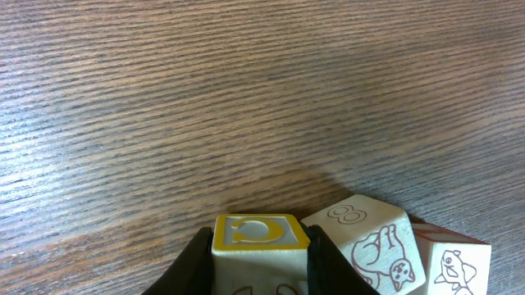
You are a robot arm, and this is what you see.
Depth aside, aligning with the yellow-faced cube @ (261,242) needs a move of 0.0 cm to the right and 1.2 cm up.
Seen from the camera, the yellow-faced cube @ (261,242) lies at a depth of 8.0 cm.
